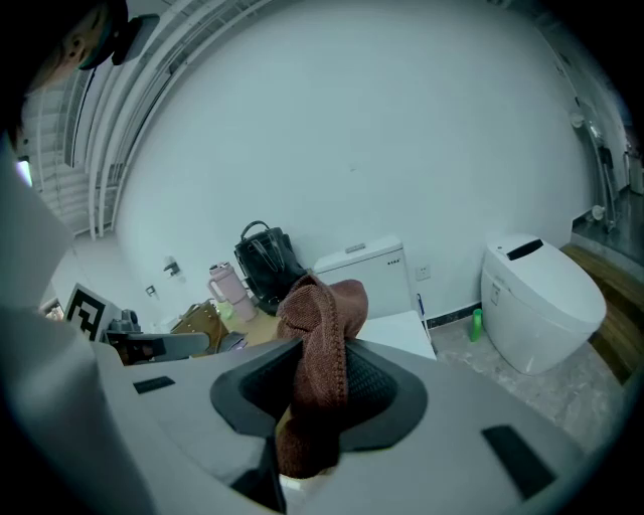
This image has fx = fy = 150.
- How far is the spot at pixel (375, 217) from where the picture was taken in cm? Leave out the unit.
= 69
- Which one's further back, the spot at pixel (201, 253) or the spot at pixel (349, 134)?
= spot at pixel (201, 253)
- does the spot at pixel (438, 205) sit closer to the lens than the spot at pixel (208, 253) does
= yes
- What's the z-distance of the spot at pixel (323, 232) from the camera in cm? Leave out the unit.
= 76
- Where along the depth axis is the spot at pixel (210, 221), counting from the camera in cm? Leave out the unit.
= 86
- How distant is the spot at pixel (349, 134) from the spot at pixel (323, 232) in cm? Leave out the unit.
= 49
